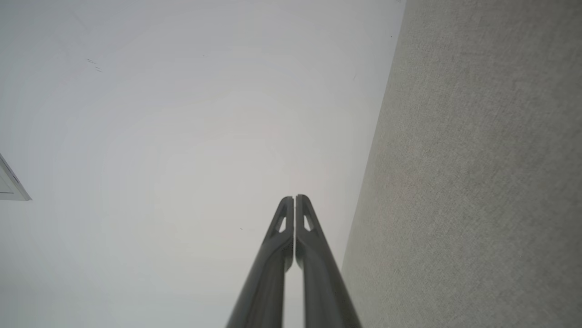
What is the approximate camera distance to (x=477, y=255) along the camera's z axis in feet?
0.56

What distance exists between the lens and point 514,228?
143 millimetres

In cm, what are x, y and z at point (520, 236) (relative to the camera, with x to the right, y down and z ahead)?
(15.1, 4.8, 13.9)

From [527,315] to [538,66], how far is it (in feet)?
0.52

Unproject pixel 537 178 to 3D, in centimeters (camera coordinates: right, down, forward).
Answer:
(15.2, 1.0, 13.0)

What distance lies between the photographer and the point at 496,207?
0.16m

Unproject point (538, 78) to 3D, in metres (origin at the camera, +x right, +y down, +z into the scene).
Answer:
(0.155, -0.052, 0.130)

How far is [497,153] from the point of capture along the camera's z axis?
159 millimetres

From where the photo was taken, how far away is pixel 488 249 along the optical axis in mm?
163

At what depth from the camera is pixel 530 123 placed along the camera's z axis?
0.441 feet

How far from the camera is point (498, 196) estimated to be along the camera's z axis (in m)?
0.16

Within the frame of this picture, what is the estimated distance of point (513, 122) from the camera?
14.7cm

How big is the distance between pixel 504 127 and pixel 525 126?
1.5cm

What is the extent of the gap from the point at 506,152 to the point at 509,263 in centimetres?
7.7

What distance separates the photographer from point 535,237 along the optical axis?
0.13 metres
